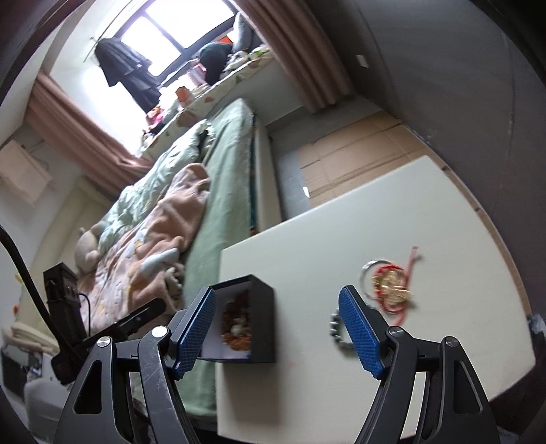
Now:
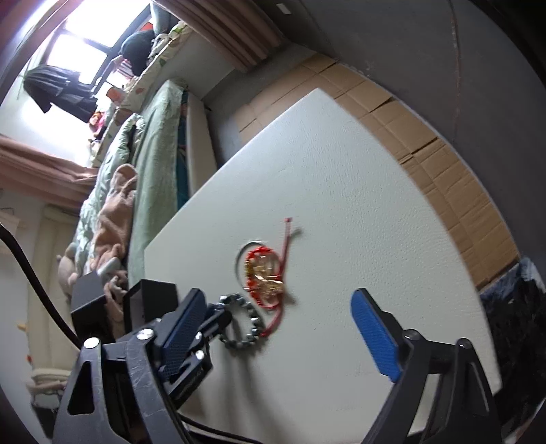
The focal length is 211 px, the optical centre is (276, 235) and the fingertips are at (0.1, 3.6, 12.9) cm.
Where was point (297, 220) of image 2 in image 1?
[420, 249]
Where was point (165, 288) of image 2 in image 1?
[267, 289]
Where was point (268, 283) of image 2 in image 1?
[397, 292]
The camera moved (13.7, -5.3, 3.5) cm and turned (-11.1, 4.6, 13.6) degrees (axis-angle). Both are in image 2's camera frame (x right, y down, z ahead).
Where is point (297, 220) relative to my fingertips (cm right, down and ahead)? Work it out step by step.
In image 1: (420, 249)
Lens distortion: too large to triangulate
Depth ≈ 19.4 cm
Right of the camera = (x - centre x) × depth / focal length = (297 - 276) × 19.4 / 211 = 1.9 cm
Down from the camera = (y - centre y) × depth / focal length = (220 - 235) × 19.4 / 211 = -1.4 cm
Offset = (right, down, depth) - fingertips = (1.9, -1.4, 19.4) - (0.1, 3.6, 12.9) = (1.8, -5.0, 6.5) cm
Would closing now pinch that exact spot? no
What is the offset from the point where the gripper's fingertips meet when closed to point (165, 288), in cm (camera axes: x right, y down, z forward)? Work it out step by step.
In image 1: (267, 289)
Lens distortion: too large to triangulate
Depth ≈ 27.0 cm
Right of the camera ≈ -16.2 cm
Down from the camera ≈ 7.8 cm
Offset = (right, down, depth) - fingertips = (-16.2, 7.8, 27.0) - (0.1, 3.6, 12.9) = (-16.3, 4.2, 14.1) cm
Would closing now pinch that exact spot? no
